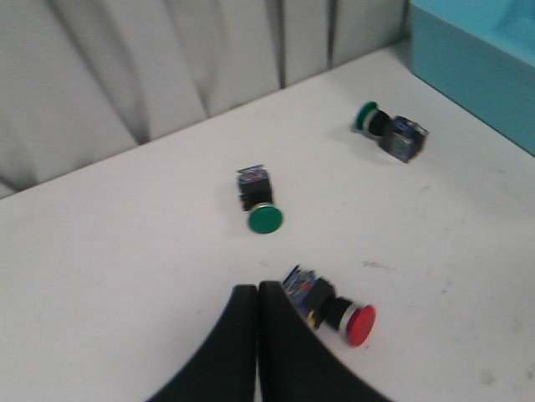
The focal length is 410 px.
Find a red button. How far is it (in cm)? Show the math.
Pixel: (361, 322)
Opposite edges: (350, 344), (370, 305)
Size in pixels = sqrt((370 - 350)^2 + (344 - 305)^2) = 44 px
Real size: about 3.3 cm
Depth = focal length * real size / size in pixels = 410 * 3.3 / 44 = 30.8 cm
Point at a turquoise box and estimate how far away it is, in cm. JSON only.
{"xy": [472, 45], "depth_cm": 46.0}
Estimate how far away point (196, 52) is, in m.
0.496
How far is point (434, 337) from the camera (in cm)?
34.4
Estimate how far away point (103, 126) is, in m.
0.511
